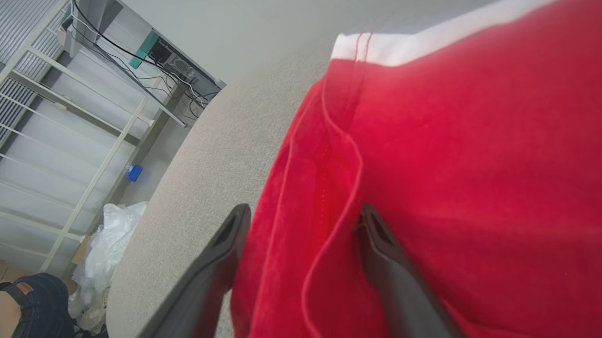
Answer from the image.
Report the depth value at the spot at pixel column 40, row 82. Tell me briefly.
Maybe 1.82 m.
Estimate the camera's range to the spot at pixel column 68, row 80. Answer in a sentence.
The depth is 1.93 m.
Camera distance of the spot at pixel column 27, row 12? Tell me briefly.
About 1.75 m from the camera.
Relative to the spot at pixel column 270, row 134, how far back does the spot at pixel column 247, row 90 sit? Tell me briefly.
0.15 m, approximately.
Which is the far one, the spot at pixel column 45, row 180 or the spot at pixel column 288, row 42? Answer in a sentence.
The spot at pixel column 45, row 180 is more distant.
For the log: distance between the spot at pixel column 288, row 42 and the spot at pixel column 247, row 90? Tell me briefly.
~0.42 m
